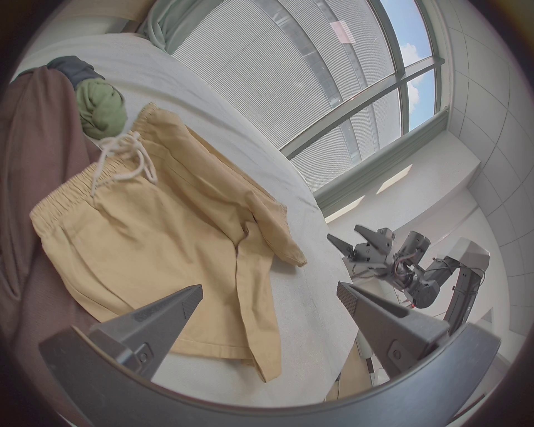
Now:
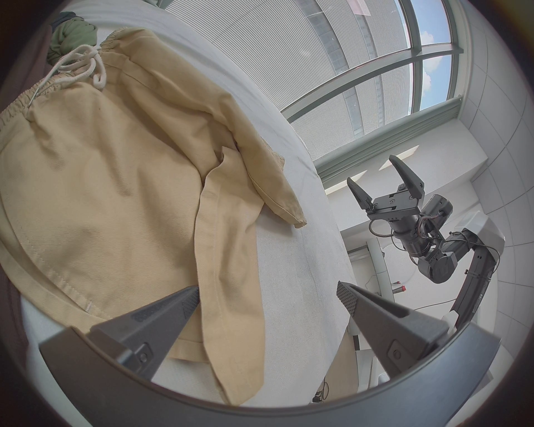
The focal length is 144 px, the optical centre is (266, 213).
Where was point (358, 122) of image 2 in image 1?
[354, 147]
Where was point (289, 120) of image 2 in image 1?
[290, 157]
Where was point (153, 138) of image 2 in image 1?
[201, 222]
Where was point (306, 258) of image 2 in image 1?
[308, 289]
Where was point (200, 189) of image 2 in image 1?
[235, 255]
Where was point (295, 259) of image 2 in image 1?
[299, 291]
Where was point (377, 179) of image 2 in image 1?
[375, 202]
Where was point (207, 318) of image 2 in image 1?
[249, 332]
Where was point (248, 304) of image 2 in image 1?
[269, 324]
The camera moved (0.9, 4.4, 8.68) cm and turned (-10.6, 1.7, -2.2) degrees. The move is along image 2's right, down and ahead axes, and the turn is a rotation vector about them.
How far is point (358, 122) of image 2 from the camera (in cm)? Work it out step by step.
Same point in image 1: (354, 147)
Lens distortion: too large to triangulate
Depth ≈ 125.5 cm
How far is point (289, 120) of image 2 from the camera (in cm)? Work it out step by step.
Same point in image 1: (290, 157)
Lens distortion: too large to triangulate
Depth ≈ 117.8 cm
